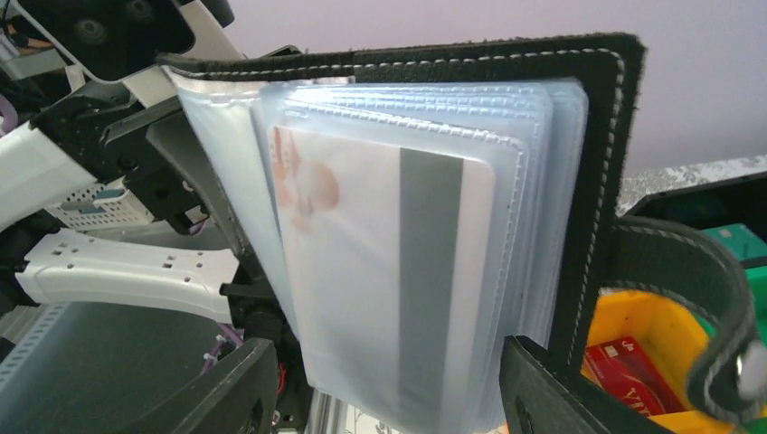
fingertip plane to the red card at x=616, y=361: 21.5cm
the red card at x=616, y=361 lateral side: Right
